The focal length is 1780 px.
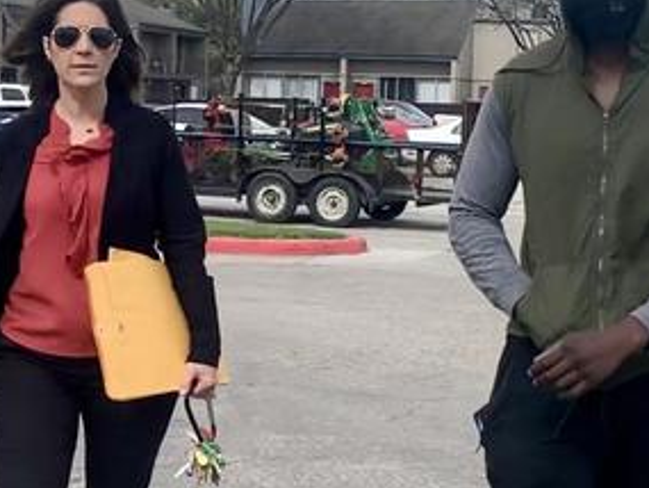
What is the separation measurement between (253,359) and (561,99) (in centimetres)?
723

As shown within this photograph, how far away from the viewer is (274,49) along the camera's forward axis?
79182mm

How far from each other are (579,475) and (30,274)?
1.42m

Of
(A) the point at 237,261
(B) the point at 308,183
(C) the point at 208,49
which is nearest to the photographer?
(A) the point at 237,261

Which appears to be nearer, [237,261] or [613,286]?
[613,286]

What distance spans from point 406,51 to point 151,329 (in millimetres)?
74754

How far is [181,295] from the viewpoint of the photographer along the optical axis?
4.37m

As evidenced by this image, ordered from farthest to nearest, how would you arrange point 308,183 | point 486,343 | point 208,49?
point 208,49 → point 308,183 → point 486,343

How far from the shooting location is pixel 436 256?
18488 millimetres

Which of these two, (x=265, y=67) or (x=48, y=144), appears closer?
(x=48, y=144)

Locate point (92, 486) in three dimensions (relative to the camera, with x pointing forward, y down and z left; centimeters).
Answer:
(440, 60, 58)

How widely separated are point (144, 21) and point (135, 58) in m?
64.7

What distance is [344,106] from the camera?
2252 centimetres

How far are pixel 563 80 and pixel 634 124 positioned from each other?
0.63ft

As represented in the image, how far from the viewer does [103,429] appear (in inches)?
169

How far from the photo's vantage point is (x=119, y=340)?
414 cm

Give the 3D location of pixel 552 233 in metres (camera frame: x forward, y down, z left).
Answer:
(3.65, -0.02, -0.47)

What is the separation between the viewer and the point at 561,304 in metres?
3.58

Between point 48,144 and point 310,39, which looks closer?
point 48,144

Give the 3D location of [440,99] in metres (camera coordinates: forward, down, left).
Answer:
(78.42, -6.31, -5.08)

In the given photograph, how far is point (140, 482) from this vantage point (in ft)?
14.4

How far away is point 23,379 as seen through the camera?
4.19m

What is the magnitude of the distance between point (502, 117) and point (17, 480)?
1393 millimetres
